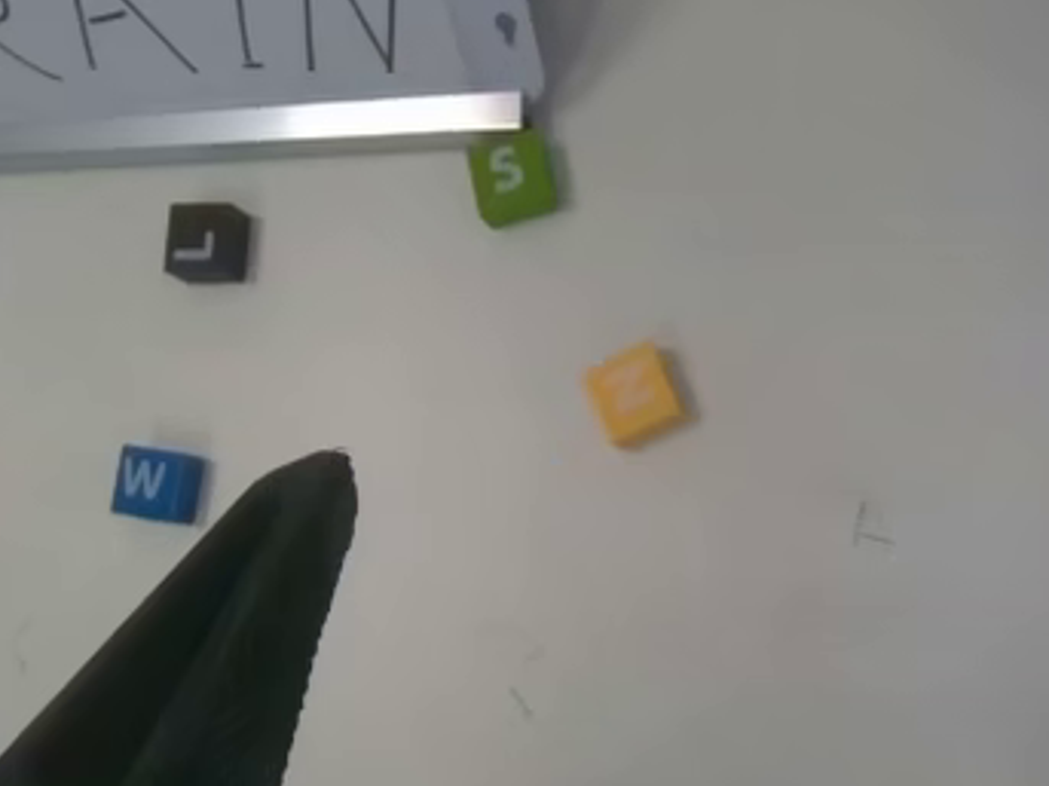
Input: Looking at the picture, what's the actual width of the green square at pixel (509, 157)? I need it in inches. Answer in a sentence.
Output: The green square at pixel (509, 157) has a width of 1.2 inches.
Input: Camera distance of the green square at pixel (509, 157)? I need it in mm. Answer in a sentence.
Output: The green square at pixel (509, 157) appears at a camera distance of 386 millimetres.
